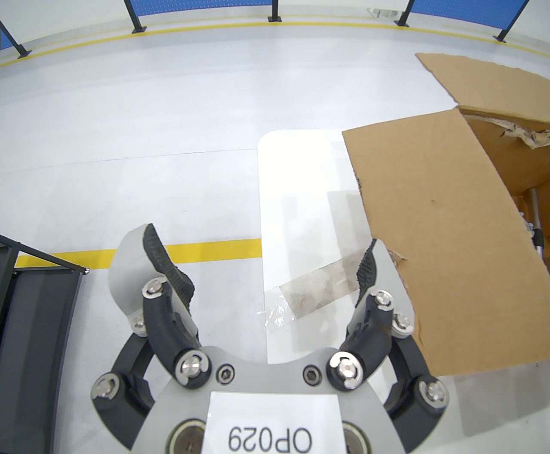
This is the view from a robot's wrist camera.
The camera depth at the surface at column 281, row 85 is 1.51m.
Judging by eye, the surface at column 73, row 121 is 1.37m from the camera.
The surface at column 356, row 12 is at a depth of 2.12m.
Seen from the camera, the surface at column 407, row 33 lies at a depth of 1.95m.
The estimated depth of the surface at column 116, row 228 from the camera is 1.03m.
The surface at column 410, row 51 has a depth from the camera of 1.78m.
From where the picture was taken, the surface at column 448, row 86 is about 0.21m away.
Between the surface at column 356, row 12 and the surface at column 410, row 51, the distance is 0.91m.
